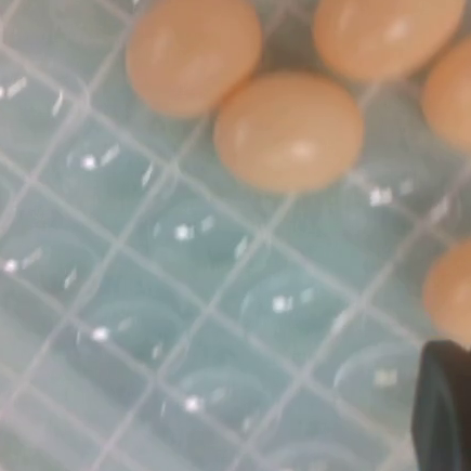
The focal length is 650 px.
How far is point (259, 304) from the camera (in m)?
0.27
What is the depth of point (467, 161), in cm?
25.0
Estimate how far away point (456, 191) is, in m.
0.25
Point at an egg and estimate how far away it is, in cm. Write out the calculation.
Pixel: (195, 47)
Opposite edges: (126, 57), (259, 57)
Size in pixels = 259 − 126 = 133 px
True size ≈ 4.9 cm
Depth = focal length × true size ÷ size in pixels = 650 × 4.9 ÷ 133 = 23.9 cm
